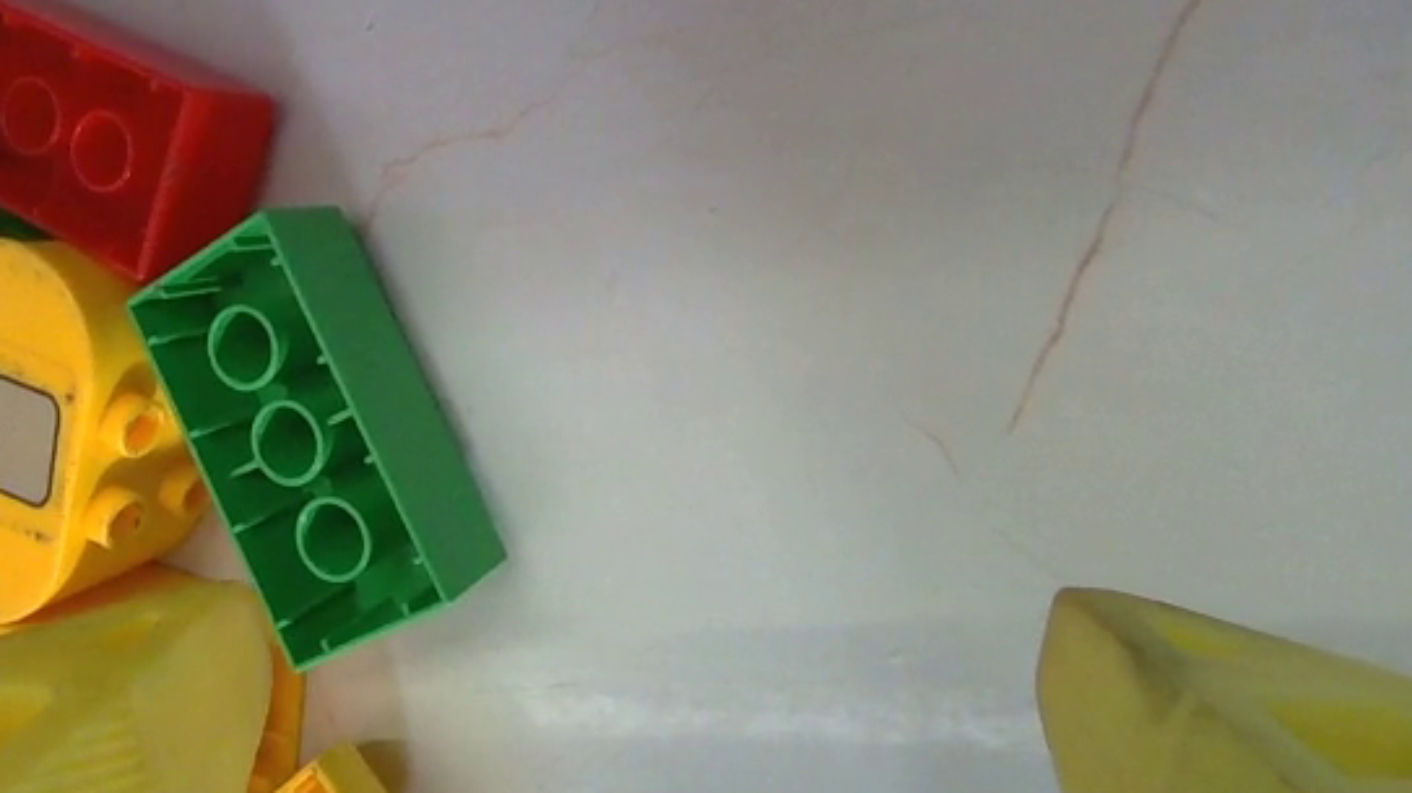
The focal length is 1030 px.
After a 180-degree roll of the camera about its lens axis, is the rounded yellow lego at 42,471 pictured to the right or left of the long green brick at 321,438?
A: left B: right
B
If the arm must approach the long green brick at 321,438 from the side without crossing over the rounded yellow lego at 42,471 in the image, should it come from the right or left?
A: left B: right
B
